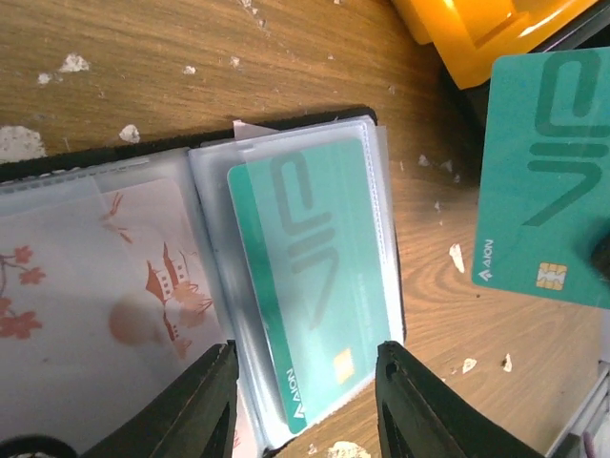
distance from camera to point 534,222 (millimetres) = 129
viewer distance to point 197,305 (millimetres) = 96
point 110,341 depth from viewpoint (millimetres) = 82
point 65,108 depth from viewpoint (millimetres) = 82
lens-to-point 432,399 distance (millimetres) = 64
